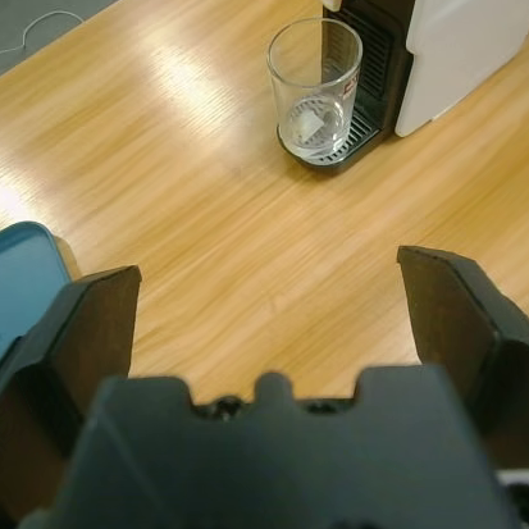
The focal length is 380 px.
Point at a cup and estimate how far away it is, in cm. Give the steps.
Pixel: (314, 55)
Edge pixels: (273, 89), (355, 89)
Apparent span = 355 - 273 = 82 px
Physical span ≈ 6.4 cm
Distance from the camera = focal length × physical span / apparent span = 380 × 6.4 / 82 = 29.7 cm
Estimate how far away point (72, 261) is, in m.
0.38
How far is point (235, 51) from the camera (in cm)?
44.8
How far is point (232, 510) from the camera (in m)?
0.04
